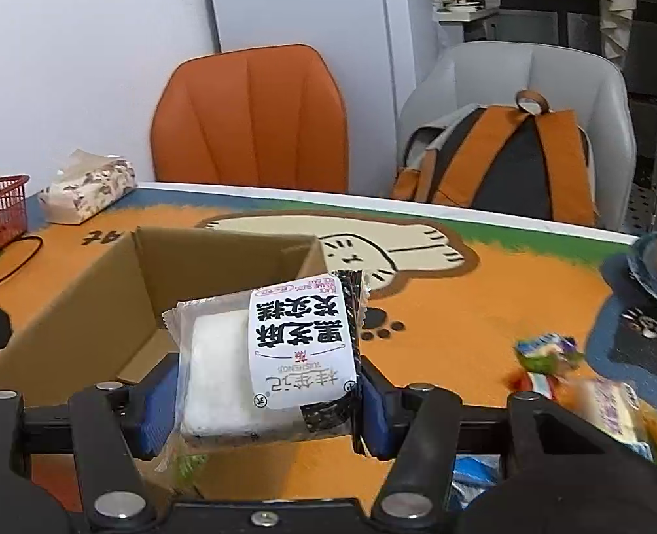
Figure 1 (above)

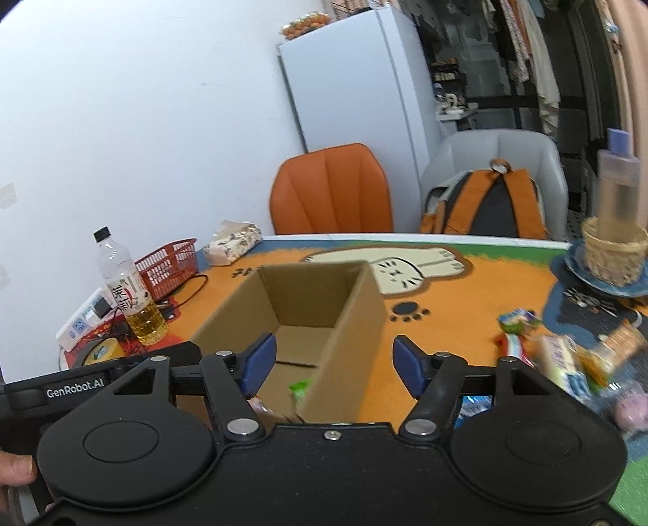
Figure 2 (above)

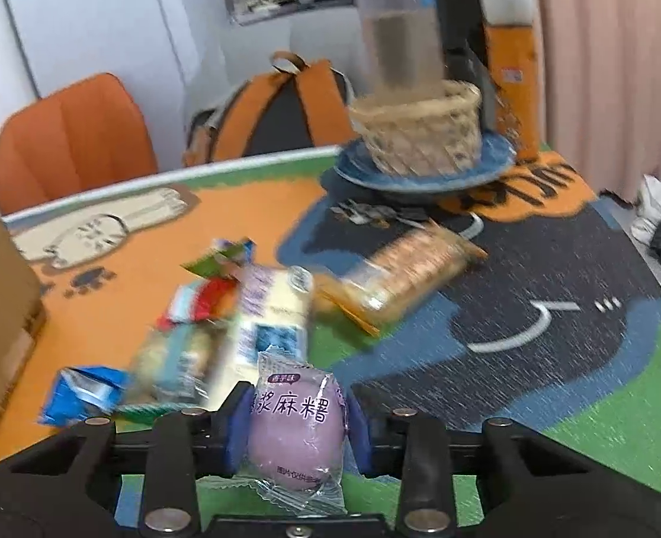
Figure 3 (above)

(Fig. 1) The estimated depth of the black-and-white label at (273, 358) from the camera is 5.0 in.
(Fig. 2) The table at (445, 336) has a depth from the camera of 13.3 in.
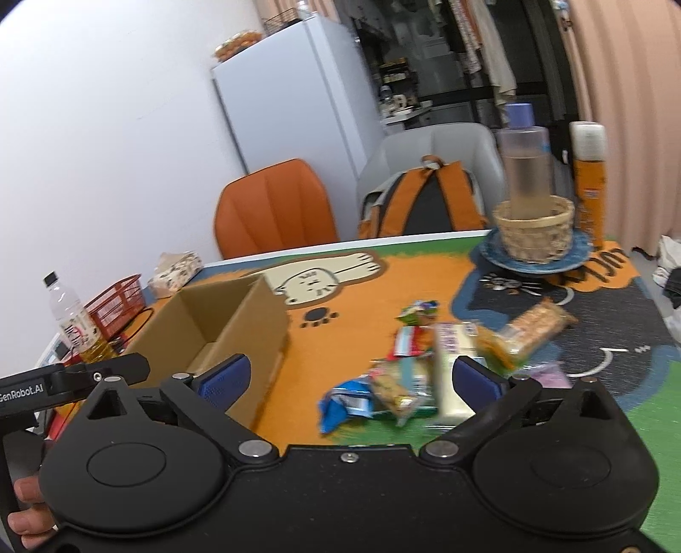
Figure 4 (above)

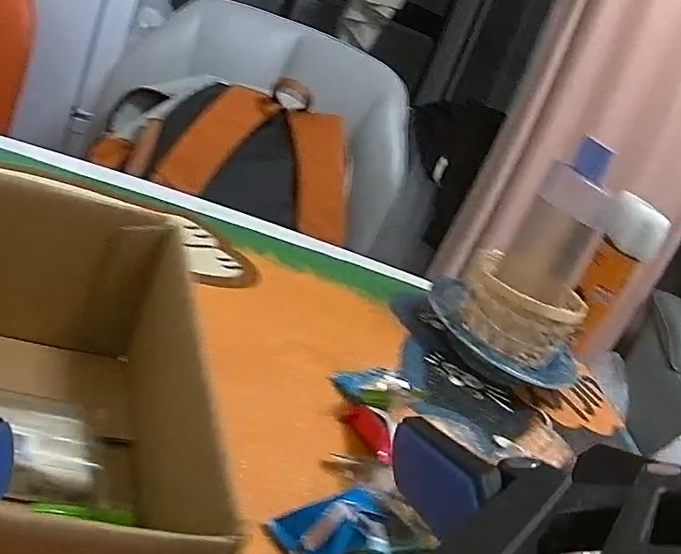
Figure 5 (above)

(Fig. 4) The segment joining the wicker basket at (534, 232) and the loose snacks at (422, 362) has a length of 8.3 in.
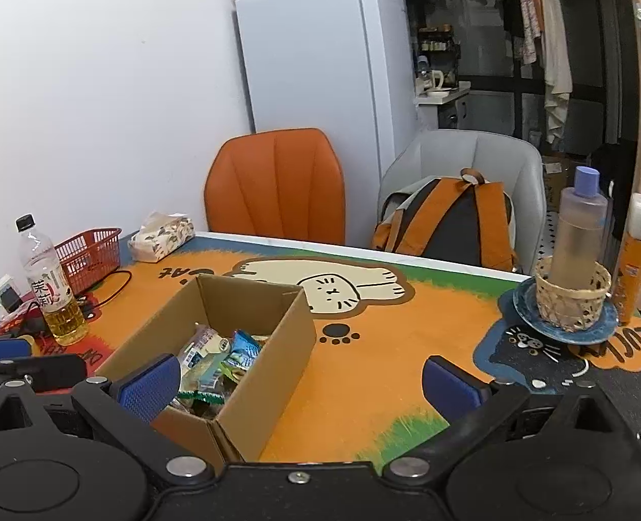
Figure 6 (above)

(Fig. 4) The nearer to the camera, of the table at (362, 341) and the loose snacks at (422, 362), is the loose snacks.
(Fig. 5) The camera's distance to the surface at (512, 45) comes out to 101.5 in.
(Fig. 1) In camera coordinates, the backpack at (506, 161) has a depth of 29.7 in.
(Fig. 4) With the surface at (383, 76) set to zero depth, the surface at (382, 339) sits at -90.3 in.
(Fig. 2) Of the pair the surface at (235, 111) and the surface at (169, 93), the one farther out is the surface at (235, 111).
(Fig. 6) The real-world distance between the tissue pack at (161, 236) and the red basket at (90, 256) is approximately 6.6 in.
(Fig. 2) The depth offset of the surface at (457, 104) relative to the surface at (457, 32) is -19.8 in.
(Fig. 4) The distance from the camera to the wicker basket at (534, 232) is 13.2 in.
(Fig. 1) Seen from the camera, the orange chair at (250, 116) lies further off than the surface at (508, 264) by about 27.2 in.
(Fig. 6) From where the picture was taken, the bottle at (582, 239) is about 14.8 in away.
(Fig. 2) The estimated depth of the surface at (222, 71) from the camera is 35.8 in.
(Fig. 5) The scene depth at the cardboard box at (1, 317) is 12.9 in.
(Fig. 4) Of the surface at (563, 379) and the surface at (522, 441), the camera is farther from the surface at (563, 379).
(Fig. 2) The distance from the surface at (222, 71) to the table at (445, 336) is 44.9 in.
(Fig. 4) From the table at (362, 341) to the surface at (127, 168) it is 38.6 in.
